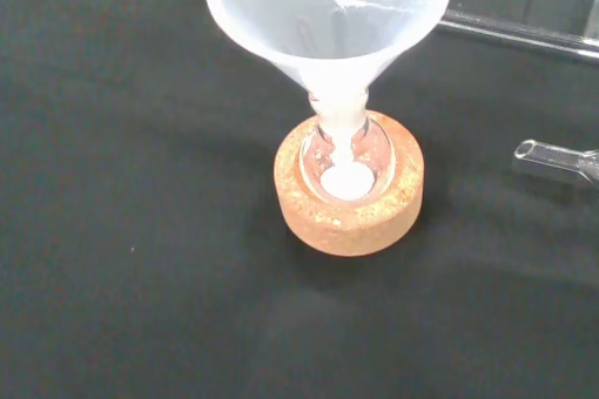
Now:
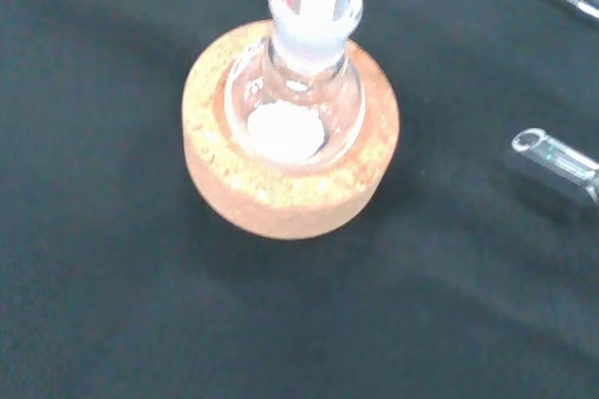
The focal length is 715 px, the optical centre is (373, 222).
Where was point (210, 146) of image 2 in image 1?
[297, 200]
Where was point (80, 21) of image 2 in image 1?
[198, 147]
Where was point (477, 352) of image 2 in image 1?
[518, 305]
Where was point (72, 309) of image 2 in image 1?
[230, 327]
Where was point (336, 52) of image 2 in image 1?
[362, 116]
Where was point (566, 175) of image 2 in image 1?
[561, 166]
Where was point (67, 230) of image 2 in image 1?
[217, 279]
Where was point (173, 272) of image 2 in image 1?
[290, 292]
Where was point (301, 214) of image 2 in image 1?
[366, 231]
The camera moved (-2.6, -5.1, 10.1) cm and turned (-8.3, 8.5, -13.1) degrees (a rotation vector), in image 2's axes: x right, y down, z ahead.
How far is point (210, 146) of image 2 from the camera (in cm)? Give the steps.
Same point in image 1: (297, 200)
Lens distortion: small
With the camera's turn undone = (297, 200) rotated by (8.3, -8.5, 13.1) degrees = (205, 64)
Disparity in y = 64 - 146 = -82 px
Pixels from centre = 64 - 222 = -158 px
Depth = (focal length * move down - pixels from centre * move ahead) / disparity = (715 * (-5.1) - (-158) * 10.1) / (-82) = (-3646.5 - (-1595.8)) / (-82) = -2050.7 / (-82) = 25.0 cm
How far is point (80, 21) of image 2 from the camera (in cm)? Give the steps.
Same point in image 1: (198, 147)
Lens distortion: small
With the camera's turn undone = (198, 147) rotated by (8.3, -8.5, 13.1) degrees = (110, -20)
Disparity in y = -20 - 21 = -41 px
Pixels from centre = -20 - 222 = -242 px
Depth = (focal length * move down - pixels from centre * move ahead) / disparity = (715 * (-5.1) - (-242) * 10.1) / (-41) = (-3646.5 - (-2444.2)) / (-41) = -1202.3 / (-41) = 29.3 cm
